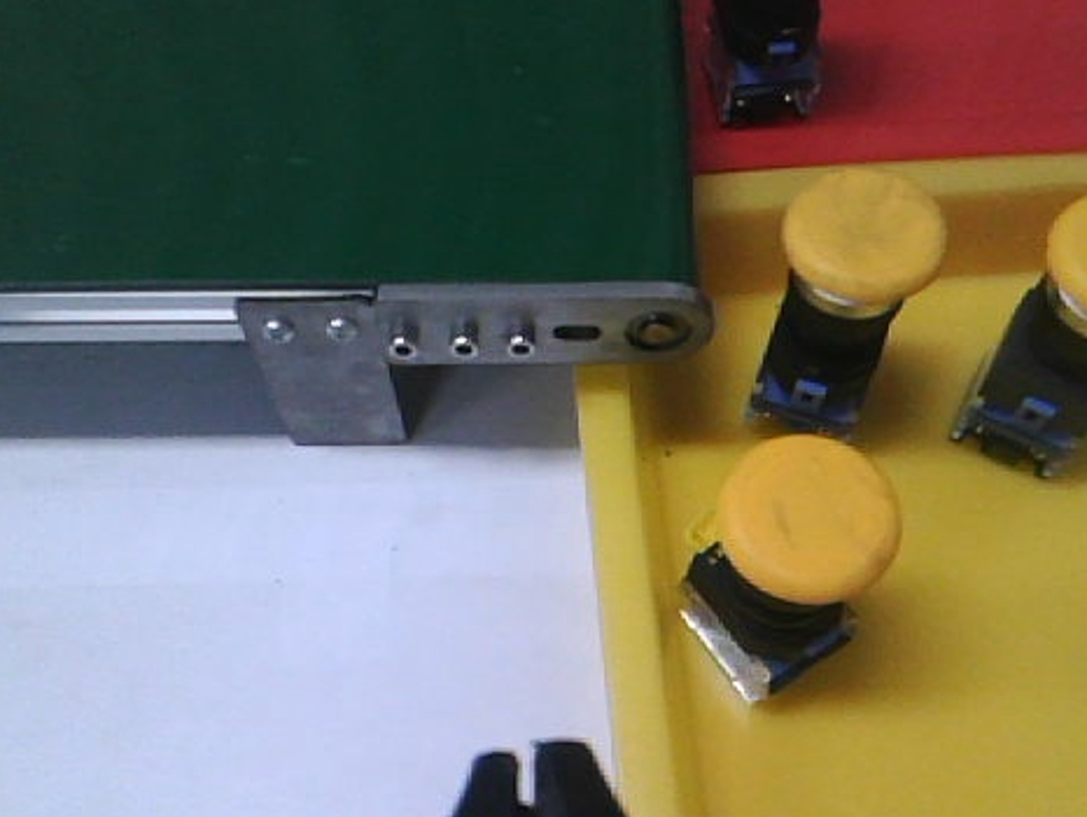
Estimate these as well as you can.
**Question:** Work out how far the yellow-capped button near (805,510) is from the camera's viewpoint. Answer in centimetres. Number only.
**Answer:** 23.7

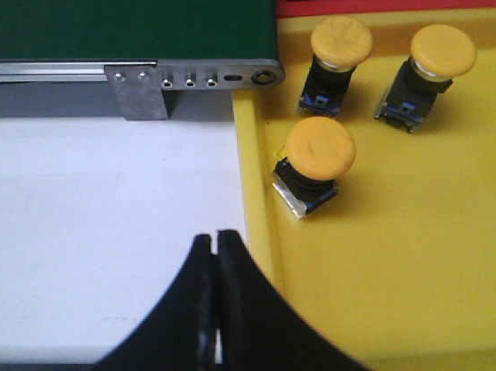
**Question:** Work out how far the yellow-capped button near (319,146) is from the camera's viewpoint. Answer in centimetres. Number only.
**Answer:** 24.0

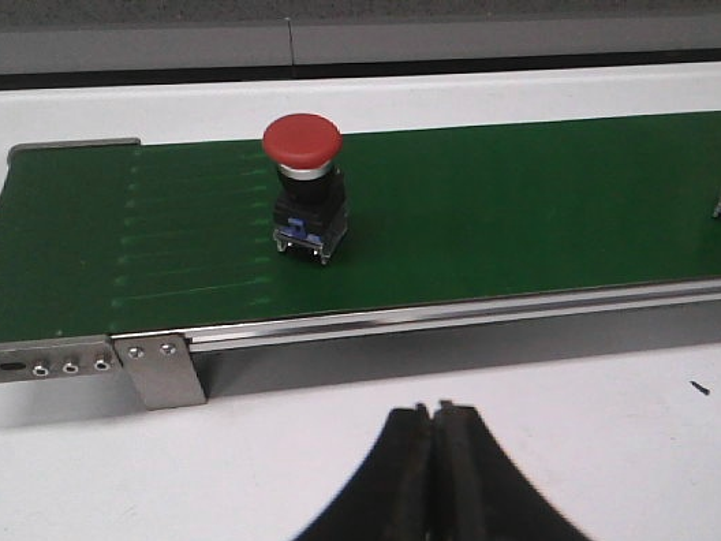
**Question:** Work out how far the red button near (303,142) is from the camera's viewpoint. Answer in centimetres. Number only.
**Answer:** 32.2

